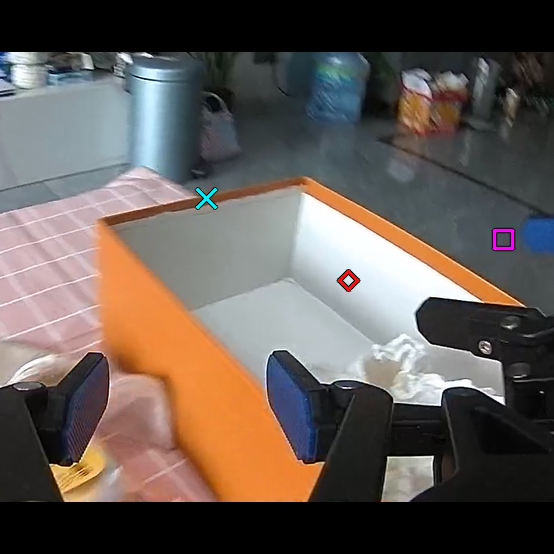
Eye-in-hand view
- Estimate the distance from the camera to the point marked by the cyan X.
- 40.9 cm.
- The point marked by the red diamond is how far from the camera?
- 46.1 cm.
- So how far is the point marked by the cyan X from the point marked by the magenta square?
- 159.6 cm.
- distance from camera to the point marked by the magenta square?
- 174.2 cm.
